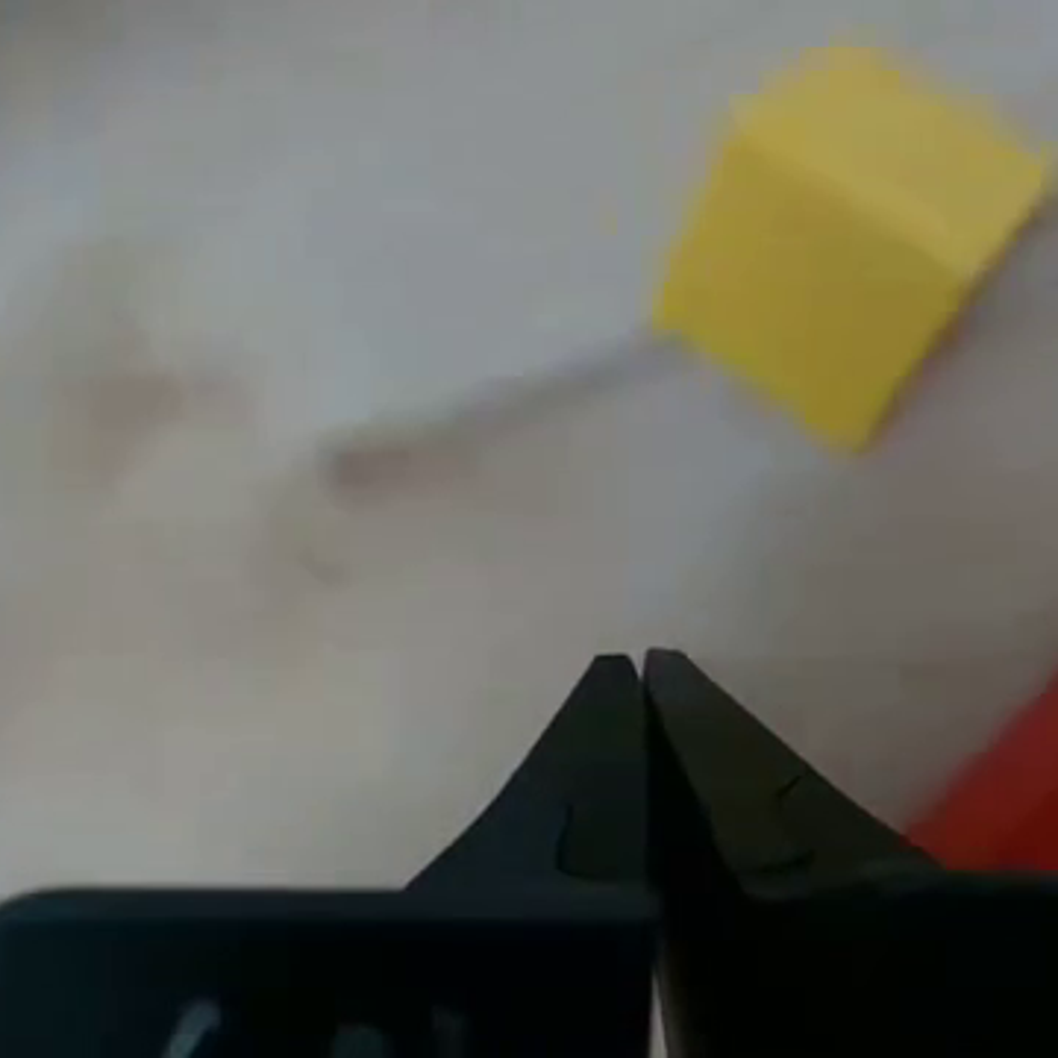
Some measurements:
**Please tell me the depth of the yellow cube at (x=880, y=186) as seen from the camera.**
0.103 m

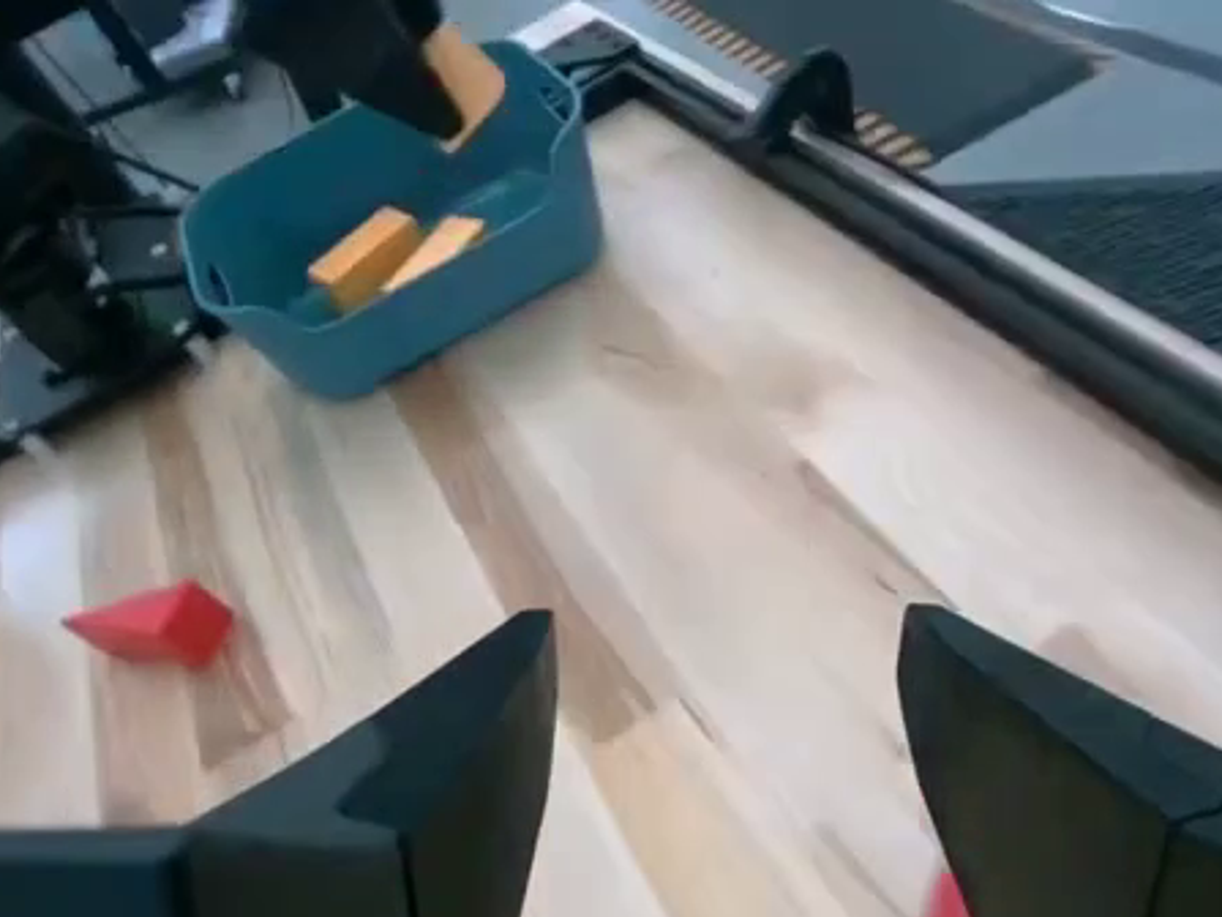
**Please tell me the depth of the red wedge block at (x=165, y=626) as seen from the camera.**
0.360 m

